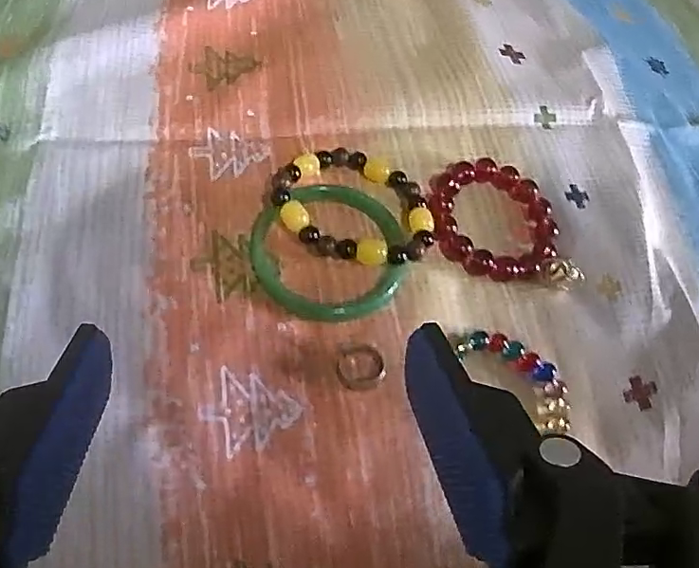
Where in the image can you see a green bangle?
[295,292]

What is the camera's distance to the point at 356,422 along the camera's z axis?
0.241 metres

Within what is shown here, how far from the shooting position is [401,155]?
0.311 metres

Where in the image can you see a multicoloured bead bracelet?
(525, 364)

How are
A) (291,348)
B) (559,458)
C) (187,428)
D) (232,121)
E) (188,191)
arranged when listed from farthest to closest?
(232,121) → (188,191) → (291,348) → (187,428) → (559,458)

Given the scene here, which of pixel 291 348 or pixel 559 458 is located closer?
pixel 559 458

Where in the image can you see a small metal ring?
(357, 366)

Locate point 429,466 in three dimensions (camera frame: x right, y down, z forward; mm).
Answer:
(35, 77, 237)

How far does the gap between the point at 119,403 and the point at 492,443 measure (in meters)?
0.180

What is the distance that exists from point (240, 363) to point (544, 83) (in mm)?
262

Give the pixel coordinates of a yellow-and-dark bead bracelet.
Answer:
(357,207)

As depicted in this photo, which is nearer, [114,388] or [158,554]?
[158,554]

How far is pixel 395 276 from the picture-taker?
0.898 feet

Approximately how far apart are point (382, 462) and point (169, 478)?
86 millimetres

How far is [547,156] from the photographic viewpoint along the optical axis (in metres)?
0.326

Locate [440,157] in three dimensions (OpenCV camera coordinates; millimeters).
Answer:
(51, -68, 314)

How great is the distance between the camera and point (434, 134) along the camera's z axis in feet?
1.049

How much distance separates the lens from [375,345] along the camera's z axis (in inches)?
10.20

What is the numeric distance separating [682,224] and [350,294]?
0.219 metres

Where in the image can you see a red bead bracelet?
[498,220]

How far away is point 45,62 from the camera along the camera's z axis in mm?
297

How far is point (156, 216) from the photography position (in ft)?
0.881
